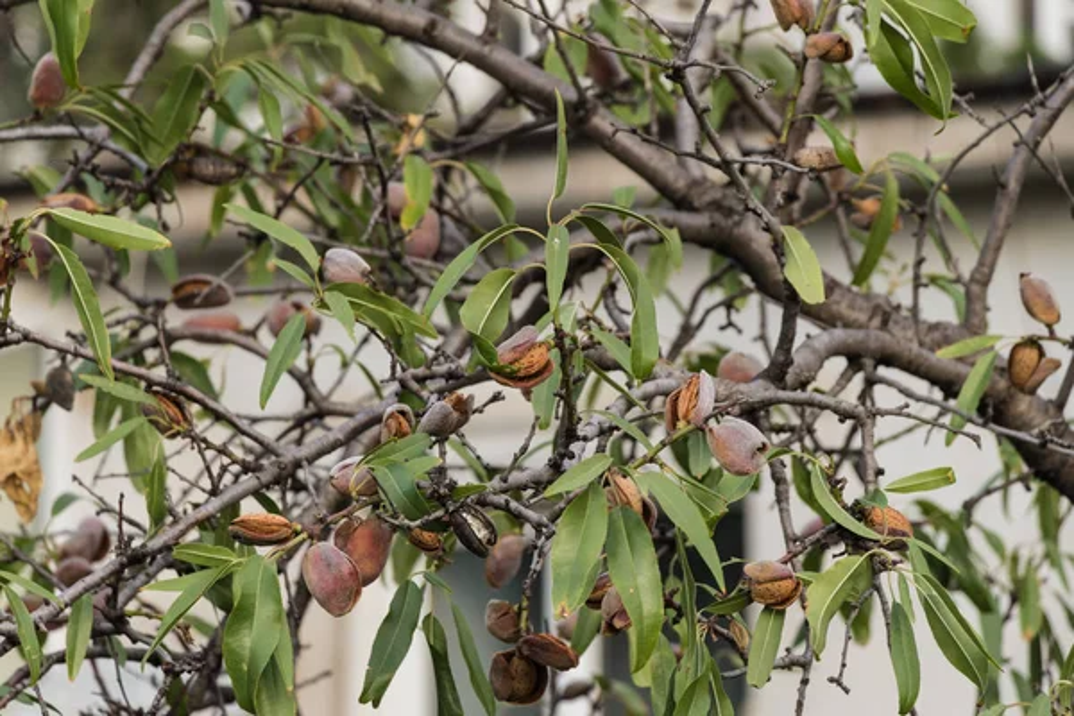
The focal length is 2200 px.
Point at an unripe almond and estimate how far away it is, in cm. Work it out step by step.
Location: (332, 579)
Edge pixels: (314, 545), (348, 611)
Size in pixels = √((348 − 314)² + (611 − 545)²) = 74 px
Physical size ≈ 3.8 cm
Distance from the camera = focal length × physical size / size in pixels = 2200 × 3.8 / 74 = 113.0 cm
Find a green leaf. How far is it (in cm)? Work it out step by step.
Location: (636, 580)
Edge pixels: (623, 507), (647, 663)
Size in pixels = √((647 − 623)² + (663 − 507)²) = 158 px
Physical size ≈ 7.5 cm
Distance from the camera = focal length × physical size / size in pixels = 2200 × 7.5 / 158 = 104.4 cm
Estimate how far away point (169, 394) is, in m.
1.380
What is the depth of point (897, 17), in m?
1.205
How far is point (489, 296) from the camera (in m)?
1.152
